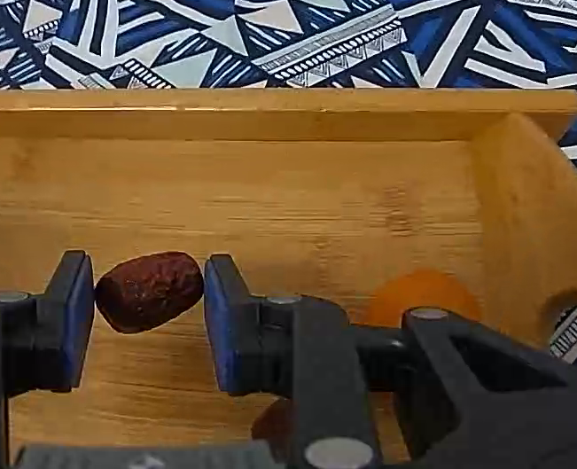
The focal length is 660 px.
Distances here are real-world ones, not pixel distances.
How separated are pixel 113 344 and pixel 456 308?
0.10 m

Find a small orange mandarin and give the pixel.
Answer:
(424,296)

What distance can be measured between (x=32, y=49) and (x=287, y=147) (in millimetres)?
154

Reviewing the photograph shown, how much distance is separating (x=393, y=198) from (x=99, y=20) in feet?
0.61

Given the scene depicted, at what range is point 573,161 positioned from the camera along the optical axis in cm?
25.4

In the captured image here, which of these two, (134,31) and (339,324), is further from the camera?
(134,31)

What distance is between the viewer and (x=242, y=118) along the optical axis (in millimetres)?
237

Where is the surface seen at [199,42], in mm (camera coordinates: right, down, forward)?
(-41, -91, 303)

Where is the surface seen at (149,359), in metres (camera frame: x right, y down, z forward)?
(-0.041, 0.039, 0.196)

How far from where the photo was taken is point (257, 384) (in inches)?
3.93

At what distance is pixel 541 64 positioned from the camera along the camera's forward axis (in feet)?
0.95

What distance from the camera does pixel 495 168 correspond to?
22.7cm

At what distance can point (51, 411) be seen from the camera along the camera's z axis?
186 millimetres

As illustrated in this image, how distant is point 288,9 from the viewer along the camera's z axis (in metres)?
0.32

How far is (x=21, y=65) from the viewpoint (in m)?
0.30

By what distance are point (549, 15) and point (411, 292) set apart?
21.2 centimetres

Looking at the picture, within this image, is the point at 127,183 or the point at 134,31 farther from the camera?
the point at 134,31

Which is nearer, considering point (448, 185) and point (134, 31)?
point (448, 185)
